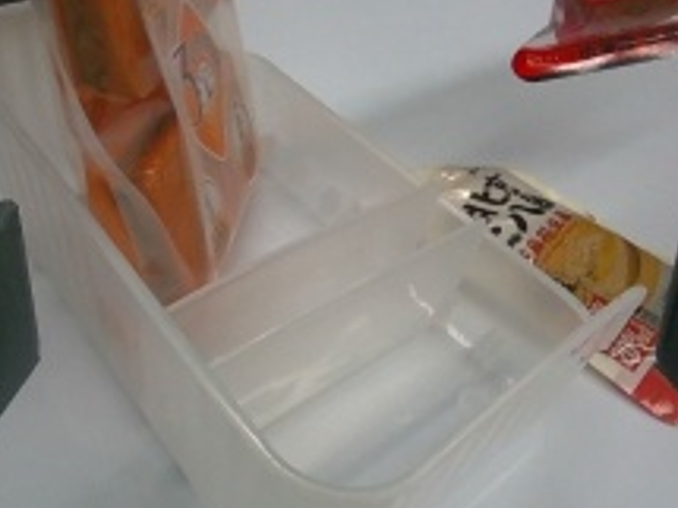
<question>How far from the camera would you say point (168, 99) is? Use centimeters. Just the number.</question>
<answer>20.8</answer>
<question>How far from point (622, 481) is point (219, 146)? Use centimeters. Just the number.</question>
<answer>19.6</answer>
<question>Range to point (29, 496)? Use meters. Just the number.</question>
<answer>0.219</answer>
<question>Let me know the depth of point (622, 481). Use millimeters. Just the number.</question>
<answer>259</answer>
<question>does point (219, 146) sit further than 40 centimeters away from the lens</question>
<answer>Nope</answer>
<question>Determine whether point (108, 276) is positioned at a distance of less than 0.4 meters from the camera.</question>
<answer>Yep</answer>
